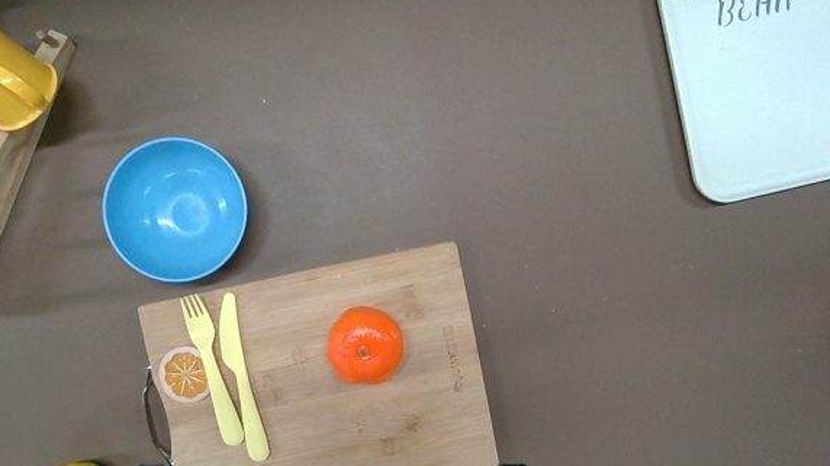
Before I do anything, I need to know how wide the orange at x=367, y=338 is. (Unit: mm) 69 millimetres
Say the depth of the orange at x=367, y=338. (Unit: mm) 513 millimetres
